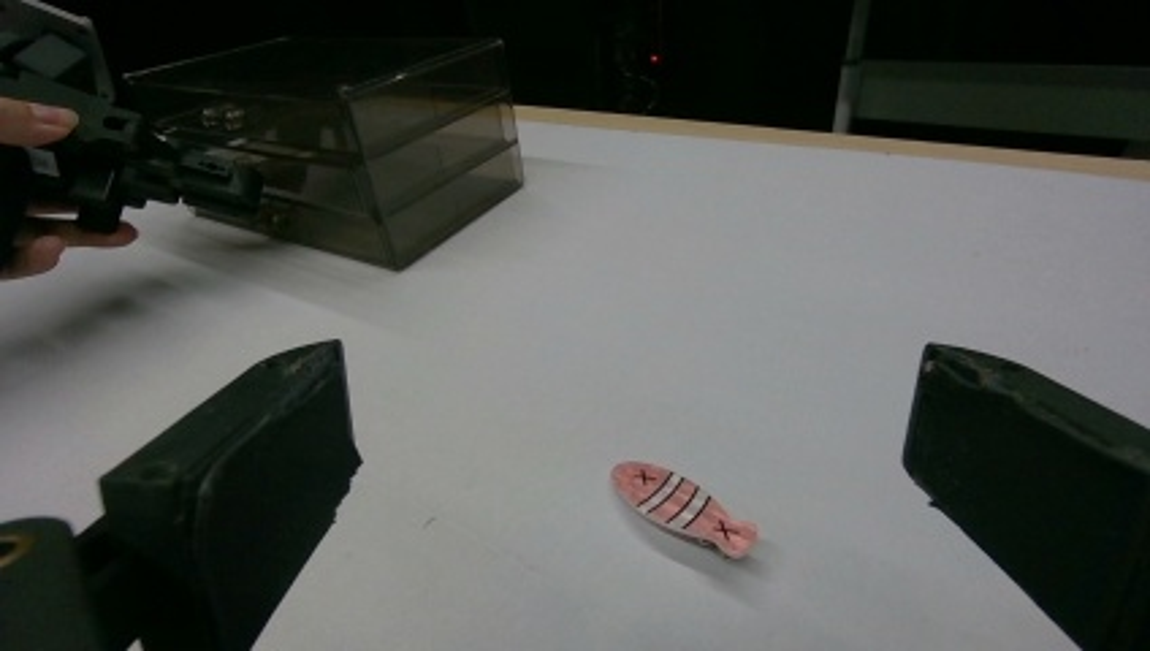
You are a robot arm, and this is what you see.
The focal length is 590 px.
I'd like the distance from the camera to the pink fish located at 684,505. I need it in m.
0.191 metres

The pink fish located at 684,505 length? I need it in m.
0.053 metres

